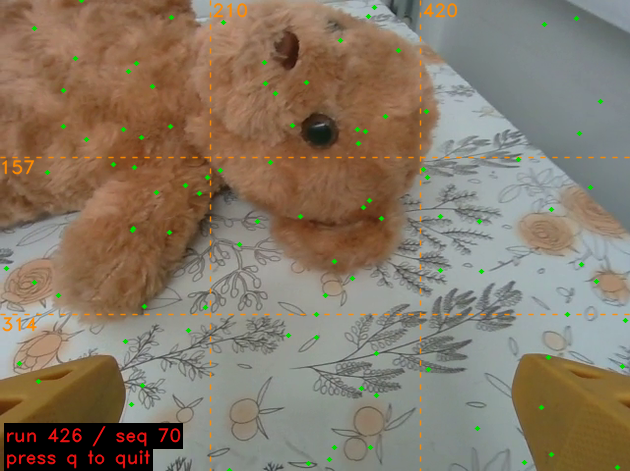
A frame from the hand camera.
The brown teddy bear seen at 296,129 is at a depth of 16 centimeters.
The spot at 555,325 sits 17 centimeters from the camera.
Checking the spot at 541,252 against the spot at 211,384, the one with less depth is the spot at 211,384.
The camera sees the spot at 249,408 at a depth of 15 centimeters.
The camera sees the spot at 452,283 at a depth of 19 centimeters.
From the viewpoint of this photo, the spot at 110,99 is 16 centimeters away.
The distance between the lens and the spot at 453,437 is 14 centimeters.
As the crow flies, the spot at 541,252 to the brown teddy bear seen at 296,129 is 14 centimeters.
